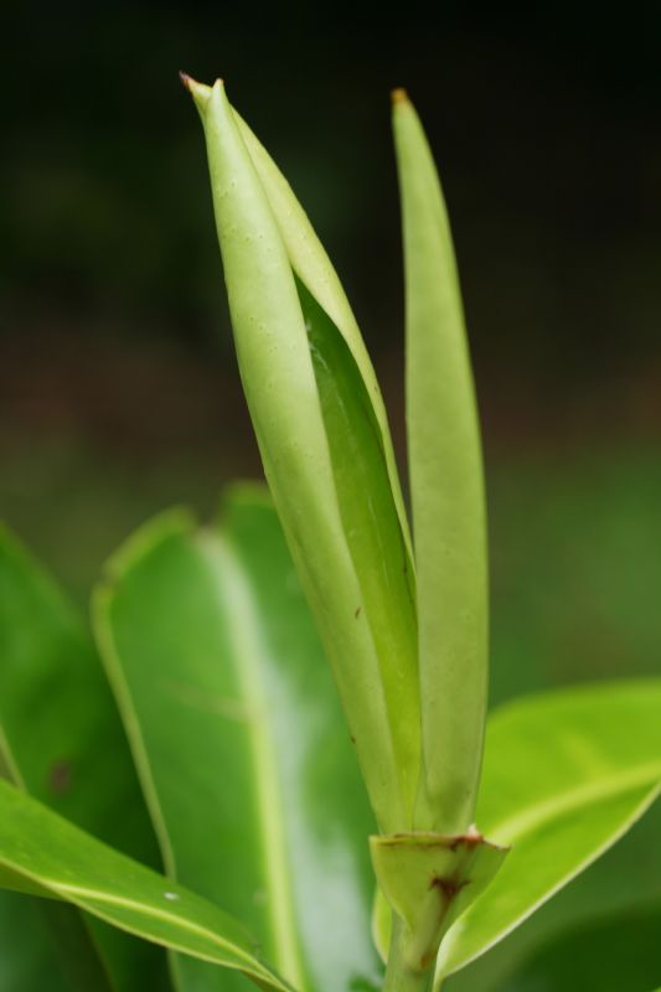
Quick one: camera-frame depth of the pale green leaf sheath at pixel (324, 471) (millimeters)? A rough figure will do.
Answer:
~255 mm
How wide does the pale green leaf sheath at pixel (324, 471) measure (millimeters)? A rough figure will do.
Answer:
~14 mm
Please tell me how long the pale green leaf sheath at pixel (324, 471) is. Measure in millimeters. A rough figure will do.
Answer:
~92 mm
